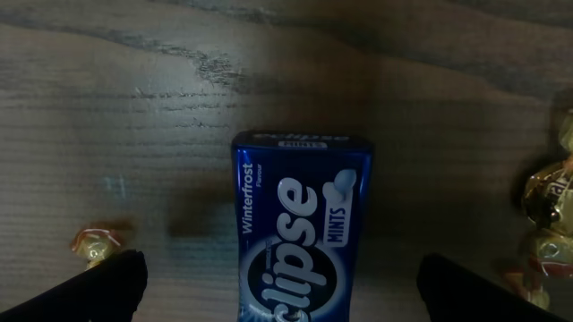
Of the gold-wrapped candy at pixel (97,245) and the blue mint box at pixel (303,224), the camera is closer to the blue mint box.
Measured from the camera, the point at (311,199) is 8 centimeters away.
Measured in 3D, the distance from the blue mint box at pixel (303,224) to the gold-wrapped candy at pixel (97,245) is 8 centimeters.
